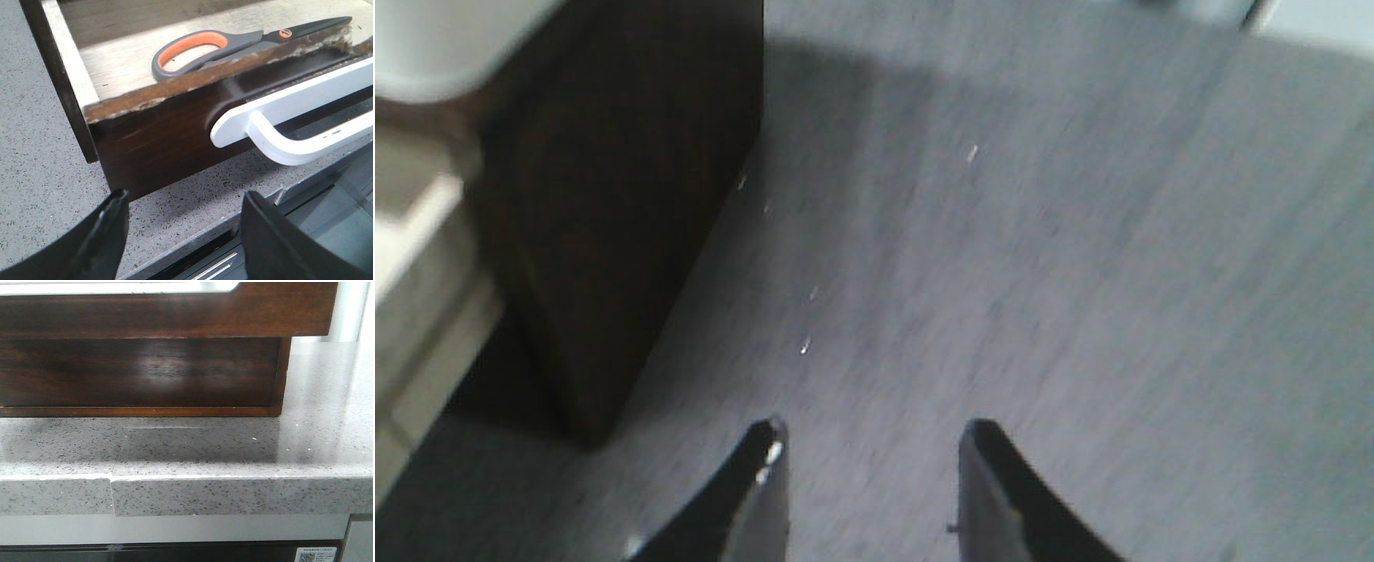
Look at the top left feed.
Approach-axis distance from fingertips to the orange-and-grey-handled scissors at (234,45), please. Give it in mm.

176

Approach-axis distance from fingertips to the pulled-out dark brown wooden drawer at (169,136), please. Give it in mm.

27

For alignment with the pulled-out dark brown wooden drawer at (169,136), what lateral step should the arm take, in mm? Use signs: + is right.

-7

How far do I need to slide sideways to line up with the orange-and-grey-handled scissors at (234,45), in mm? Use signs: + is right.

46

